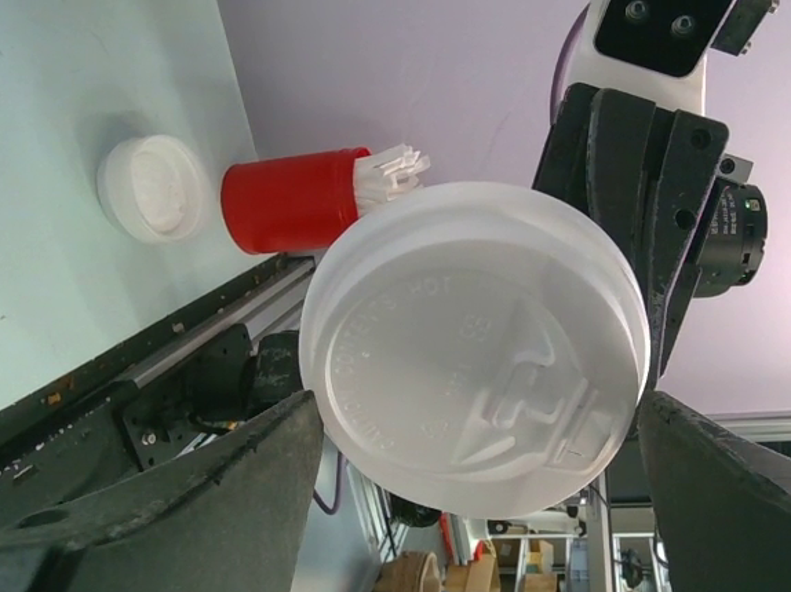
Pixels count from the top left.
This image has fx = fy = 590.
Measured along the approach axis, the fingertips are short of the white lid near (476, 322) by 0.006 m.
